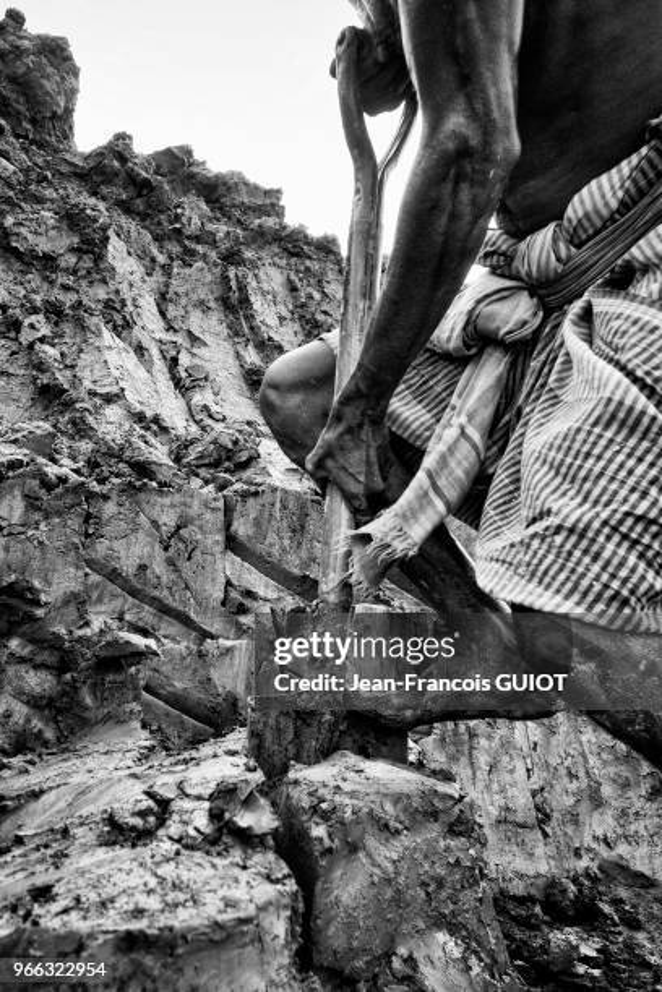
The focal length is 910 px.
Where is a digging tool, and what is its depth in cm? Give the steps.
Pixel: (335, 560)
Endpoints: (309, 761), (354, 34)
Span in the image = √((354 - 309)² + (761 - 34)²) = 728 px
Physical span ≈ 66.2 cm
Distance = focal length × physical span / span in the image = 910 × 66.2 / 728 = 82.8 cm
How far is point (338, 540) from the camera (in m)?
0.835
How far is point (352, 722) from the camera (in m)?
0.771
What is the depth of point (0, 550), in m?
1.186
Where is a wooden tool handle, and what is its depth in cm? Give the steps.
Pixel: (354, 290)
Endpoints: (335, 607), (354, 33)
Span in the image = √((354 - 335)² + (607 - 33)²) = 574 px
Physical span ≈ 58.1 cm
Distance = focal length × physical span / span in the image = 910 × 58.1 / 574 = 92.1 cm
